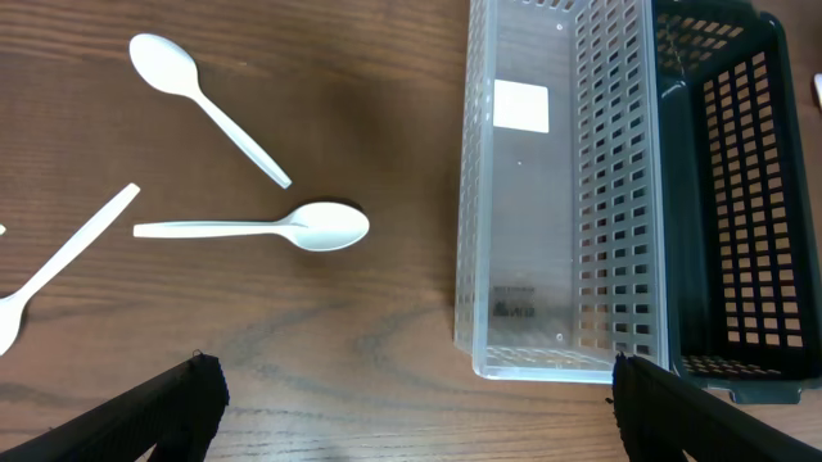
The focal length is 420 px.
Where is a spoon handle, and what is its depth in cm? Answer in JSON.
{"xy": [244, 141], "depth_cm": 32.1}
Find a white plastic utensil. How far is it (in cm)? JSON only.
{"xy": [324, 226], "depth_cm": 31.6}
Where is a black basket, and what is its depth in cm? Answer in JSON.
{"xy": [740, 248], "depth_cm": 35.0}
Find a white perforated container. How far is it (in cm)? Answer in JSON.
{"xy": [560, 277], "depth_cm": 35.3}
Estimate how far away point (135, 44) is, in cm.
31.9
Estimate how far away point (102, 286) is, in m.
0.287
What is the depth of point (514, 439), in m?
0.323
